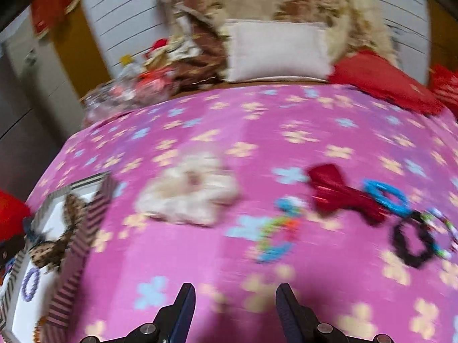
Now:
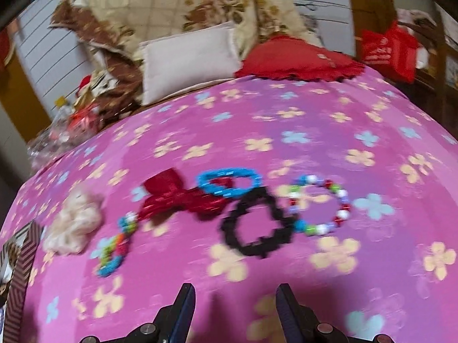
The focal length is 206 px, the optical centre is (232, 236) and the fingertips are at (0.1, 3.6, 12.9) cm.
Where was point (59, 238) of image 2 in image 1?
[178, 203]
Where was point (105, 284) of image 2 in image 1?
[263, 272]
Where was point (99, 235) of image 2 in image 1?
[238, 210]
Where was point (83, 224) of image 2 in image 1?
[228, 192]
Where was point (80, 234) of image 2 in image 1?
[217, 204]
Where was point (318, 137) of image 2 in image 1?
[429, 174]
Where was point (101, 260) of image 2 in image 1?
[257, 243]
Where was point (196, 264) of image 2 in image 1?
[372, 265]
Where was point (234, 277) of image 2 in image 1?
[404, 282]
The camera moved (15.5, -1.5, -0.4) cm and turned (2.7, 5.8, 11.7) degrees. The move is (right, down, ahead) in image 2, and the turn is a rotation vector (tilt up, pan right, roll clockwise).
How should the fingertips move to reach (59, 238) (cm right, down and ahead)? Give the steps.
In image 1: (178, 203)
Lens distortion: too large to triangulate
Estimated depth ≈ 21.2 cm
Right of the camera ≈ -24.0 cm
Down from the camera ≈ 0.3 cm
Offset = (right, down, depth) - fingertips = (-24.0, 0.3, 21.2) - (0.1, 3.6, 12.9) = (-24.1, -3.3, 8.3) cm
If I closed now, would that point be between the fingertips? no
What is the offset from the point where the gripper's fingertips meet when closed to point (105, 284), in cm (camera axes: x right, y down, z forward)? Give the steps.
In image 1: (263, 272)
Lens distortion: too large to triangulate
Estimated depth ≈ 18.9 cm
Right of the camera ≈ -13.8 cm
Down from the camera ≈ 5.2 cm
Offset = (right, down, depth) - fingertips = (-13.8, 5.2, 18.9) - (0.1, 3.6, 12.9) = (-13.9, 1.6, 6.0) cm
If I closed now, would that point be between the fingertips? no
